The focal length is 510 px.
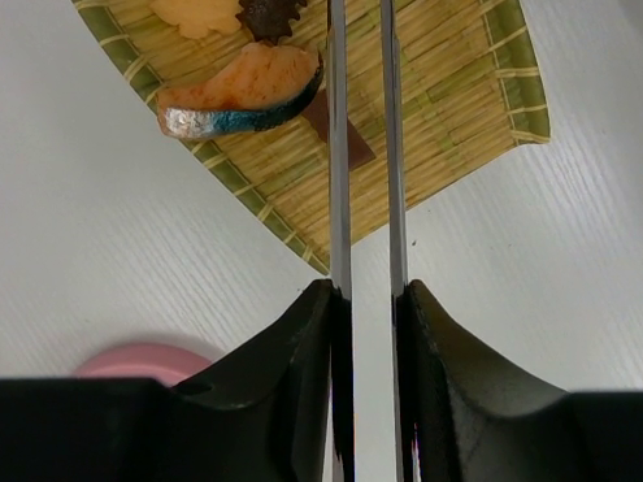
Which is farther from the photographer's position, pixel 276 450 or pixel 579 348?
pixel 579 348

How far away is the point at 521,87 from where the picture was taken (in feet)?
0.704

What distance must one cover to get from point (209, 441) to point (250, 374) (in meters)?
0.033

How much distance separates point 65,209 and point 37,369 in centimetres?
9.9

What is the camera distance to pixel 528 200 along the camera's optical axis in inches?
10.23

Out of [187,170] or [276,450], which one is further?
[187,170]

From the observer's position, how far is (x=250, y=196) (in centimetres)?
23.6

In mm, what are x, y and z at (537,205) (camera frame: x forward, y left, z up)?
(260, -115, 19)

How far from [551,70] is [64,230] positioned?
26.6 cm

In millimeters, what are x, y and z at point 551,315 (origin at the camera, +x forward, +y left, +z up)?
(277, -130, -42)

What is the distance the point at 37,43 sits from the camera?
0.835ft

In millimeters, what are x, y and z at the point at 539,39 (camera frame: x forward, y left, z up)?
(237, -107, 99)

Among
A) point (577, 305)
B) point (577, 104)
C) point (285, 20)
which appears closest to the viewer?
point (285, 20)

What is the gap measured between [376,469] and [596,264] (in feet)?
0.587

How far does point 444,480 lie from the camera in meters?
0.071

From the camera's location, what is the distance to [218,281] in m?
0.283

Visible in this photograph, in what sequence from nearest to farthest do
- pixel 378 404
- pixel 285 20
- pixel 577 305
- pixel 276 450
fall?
pixel 276 450
pixel 285 20
pixel 577 305
pixel 378 404

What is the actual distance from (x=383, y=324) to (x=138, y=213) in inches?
5.71

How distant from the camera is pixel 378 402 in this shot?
0.980ft

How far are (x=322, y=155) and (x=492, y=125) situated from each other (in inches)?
3.14

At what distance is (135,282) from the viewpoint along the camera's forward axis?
286 mm

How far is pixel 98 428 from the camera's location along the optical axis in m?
0.035

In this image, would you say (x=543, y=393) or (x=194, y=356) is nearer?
(x=543, y=393)
